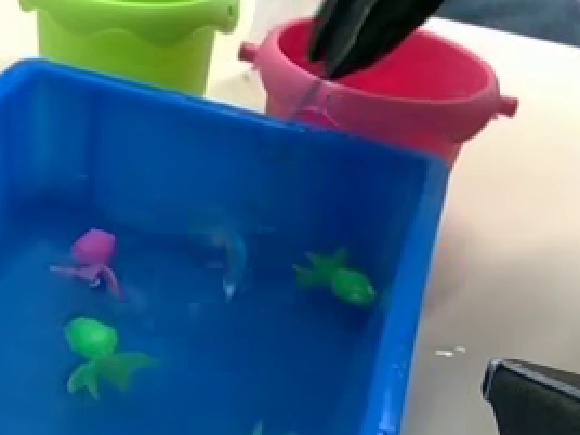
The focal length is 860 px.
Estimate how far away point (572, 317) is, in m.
0.421
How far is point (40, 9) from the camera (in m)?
0.438
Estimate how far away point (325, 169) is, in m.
0.371
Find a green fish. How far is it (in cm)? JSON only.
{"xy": [89, 338], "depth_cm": 32.8}
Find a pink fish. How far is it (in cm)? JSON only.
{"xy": [94, 249], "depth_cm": 38.0}
